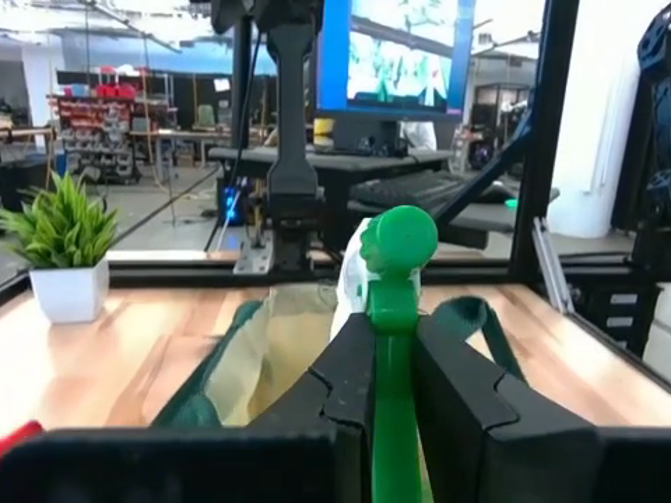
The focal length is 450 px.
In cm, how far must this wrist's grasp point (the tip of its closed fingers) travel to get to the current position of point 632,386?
43.8

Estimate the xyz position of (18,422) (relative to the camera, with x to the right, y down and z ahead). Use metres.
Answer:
(-0.252, 0.137, 0.365)

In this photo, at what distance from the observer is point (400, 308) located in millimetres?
97

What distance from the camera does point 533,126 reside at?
0.64 m

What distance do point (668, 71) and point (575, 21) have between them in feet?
0.70

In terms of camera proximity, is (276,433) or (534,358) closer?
(276,433)

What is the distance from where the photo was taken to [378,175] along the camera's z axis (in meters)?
1.01

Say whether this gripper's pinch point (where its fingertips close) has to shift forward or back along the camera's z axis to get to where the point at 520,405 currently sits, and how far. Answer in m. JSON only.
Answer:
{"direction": "back", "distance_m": 0.047}

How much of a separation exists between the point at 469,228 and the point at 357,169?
0.27 meters

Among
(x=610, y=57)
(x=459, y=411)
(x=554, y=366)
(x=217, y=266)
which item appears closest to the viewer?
(x=459, y=411)

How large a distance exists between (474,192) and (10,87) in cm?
514.6

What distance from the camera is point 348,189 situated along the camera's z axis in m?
0.97

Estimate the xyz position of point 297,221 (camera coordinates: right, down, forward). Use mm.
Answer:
(-54, -43, 651)

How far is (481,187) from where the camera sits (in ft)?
2.15

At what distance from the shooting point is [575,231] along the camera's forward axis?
11.829ft

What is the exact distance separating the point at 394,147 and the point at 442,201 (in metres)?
0.24

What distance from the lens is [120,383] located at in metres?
0.42

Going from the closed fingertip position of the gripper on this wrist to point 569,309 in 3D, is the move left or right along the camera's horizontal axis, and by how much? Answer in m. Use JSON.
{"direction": "right", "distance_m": 0.303}

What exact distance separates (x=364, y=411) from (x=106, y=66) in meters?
5.53

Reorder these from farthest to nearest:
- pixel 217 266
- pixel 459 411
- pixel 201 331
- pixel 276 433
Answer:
pixel 217 266 → pixel 201 331 → pixel 459 411 → pixel 276 433

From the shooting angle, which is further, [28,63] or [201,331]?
[28,63]

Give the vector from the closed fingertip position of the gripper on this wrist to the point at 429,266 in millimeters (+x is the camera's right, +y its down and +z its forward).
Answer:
(141, 4, 630)

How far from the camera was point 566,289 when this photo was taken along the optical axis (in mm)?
628

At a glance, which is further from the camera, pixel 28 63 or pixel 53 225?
pixel 28 63

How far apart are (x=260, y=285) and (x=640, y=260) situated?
625 millimetres

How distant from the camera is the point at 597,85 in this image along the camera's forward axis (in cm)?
328.2

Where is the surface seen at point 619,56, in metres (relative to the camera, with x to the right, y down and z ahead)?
(2.080, -1.427, 3.215)
